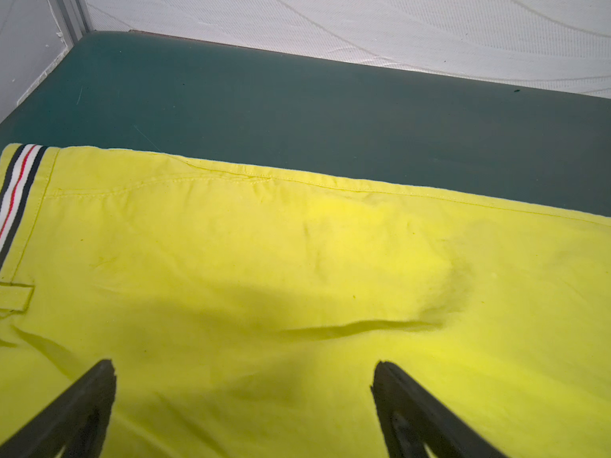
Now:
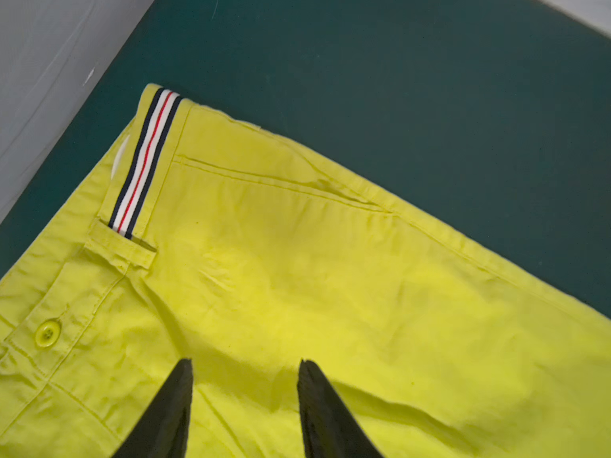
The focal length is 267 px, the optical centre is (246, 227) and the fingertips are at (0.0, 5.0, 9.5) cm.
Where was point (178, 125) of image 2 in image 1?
[47, 164]
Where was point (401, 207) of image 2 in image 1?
[276, 172]
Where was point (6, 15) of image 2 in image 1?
out of view
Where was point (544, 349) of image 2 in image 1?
[436, 226]
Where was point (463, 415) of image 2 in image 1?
[414, 305]
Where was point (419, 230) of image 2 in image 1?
[297, 182]
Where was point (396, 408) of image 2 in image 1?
[351, 326]
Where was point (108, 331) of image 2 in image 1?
out of view
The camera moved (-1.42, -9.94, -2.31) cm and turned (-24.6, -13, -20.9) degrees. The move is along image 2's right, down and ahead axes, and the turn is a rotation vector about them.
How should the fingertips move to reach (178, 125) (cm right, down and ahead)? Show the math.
Same point in image 1: (47, 164)
Lens distortion: small
Without the rotation = (47, 164) rotated by (24.6, 13, 20.9) degrees = (149, -31)
Parallax in y = -31 - 125 = -156 px
Pixels from centre = -31 - 227 = -258 px
Depth = (focal length * move down - pixels from centre * move ahead) / parallax = (267 * (-9.94) - (-258) * (-2.31)) / (-156) = (-2653.98 - 595.98) / (-156) = -3249.96 / (-156) = 20.8 cm
Right of the camera ≈ -5.3 cm
Down from the camera ≈ -7.5 cm
Offset = (right, down, depth) - fingertips = (-5.3, -7.5, 20.8) - (0.0, 5.0, 9.5) = (-5.3, -12.5, 11.3) cm
Between the fingers? no
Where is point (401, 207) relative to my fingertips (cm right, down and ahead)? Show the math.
Same point in image 1: (276, 172)
Lens distortion: small
Without the rotation = (276, 172) rotated by (24.6, 13, 20.9) degrees = (401, 58)
Parallax in y = 58 - 207 = -149 px
Pixels from centre = 58 - 227 = -169 px
Depth = (focal length * move down - pixels from centre * move ahead) / parallax = (267 * (-9.94) - (-169) * (-2.31)) / (-149) = (-2653.98 - 390.39) / (-149) = -3044.37 / (-149) = 20.4 cm
Right of the camera = (x - centre x) * depth / focal length = (401 - 246) * 20.4 / 267 = 11.8 cm
Down from the camera = (y - centre y) * depth / focal length = (207 - 227) * 20.4 / 267 = -1.5 cm
Offset = (right, down, depth) - fingertips = (11.8, -1.5, 20.4) - (0.0, 5.0, 9.5) = (11.8, -6.5, 10.9) cm
Between the fingers? no
